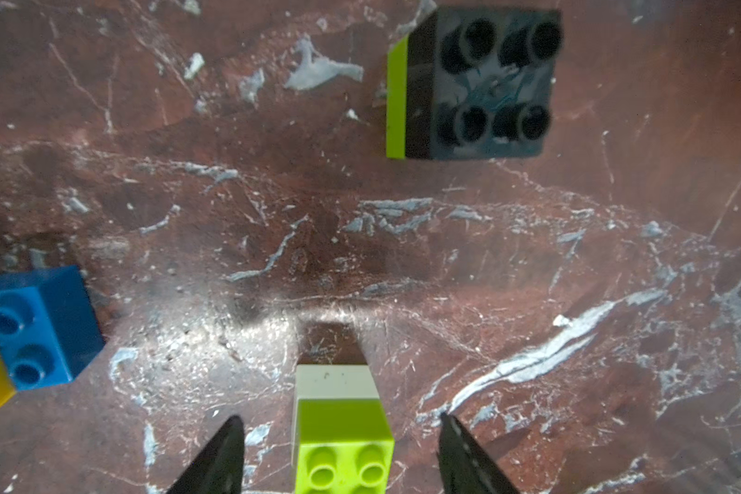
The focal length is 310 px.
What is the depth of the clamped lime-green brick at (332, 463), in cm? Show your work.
True span ≈ 3.0 cm
Edge pixels: (295, 462), (389, 465)
Span in the image = √((389 - 295)² + (465 - 462)²) = 94 px
Distance from the camera = focal length · true span / span in the image = 310 · 3.0 / 94 = 9.9 cm
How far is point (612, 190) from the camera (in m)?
0.134
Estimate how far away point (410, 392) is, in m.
0.148
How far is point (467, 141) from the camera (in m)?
0.076
